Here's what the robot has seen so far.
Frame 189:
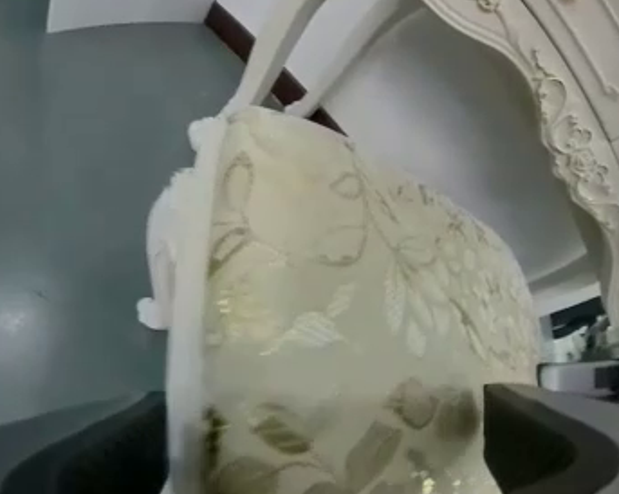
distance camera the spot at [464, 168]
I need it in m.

Looks like 0.724 m.

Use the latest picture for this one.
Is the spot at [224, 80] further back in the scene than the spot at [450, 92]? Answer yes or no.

yes

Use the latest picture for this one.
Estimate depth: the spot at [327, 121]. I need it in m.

Maybe 0.870 m.

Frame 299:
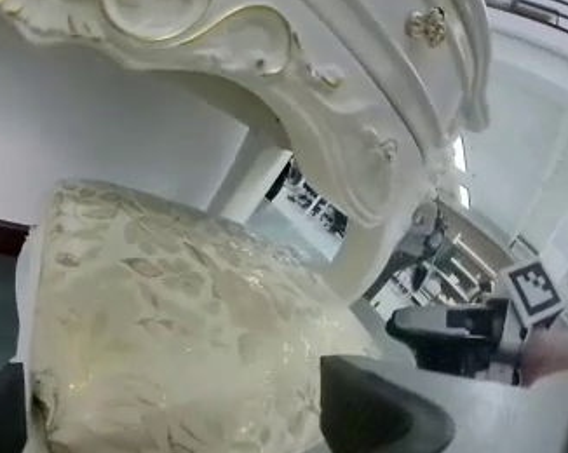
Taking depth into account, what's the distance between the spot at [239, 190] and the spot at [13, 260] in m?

It comes to 0.687 m.

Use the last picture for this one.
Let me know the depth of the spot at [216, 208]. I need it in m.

It's roughly 0.797 m from the lens.

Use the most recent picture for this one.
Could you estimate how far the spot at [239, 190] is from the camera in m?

Somewhere near 0.786 m.

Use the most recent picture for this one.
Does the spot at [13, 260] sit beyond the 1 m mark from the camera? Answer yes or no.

no

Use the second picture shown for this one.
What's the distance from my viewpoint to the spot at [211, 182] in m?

About 0.753 m from the camera.

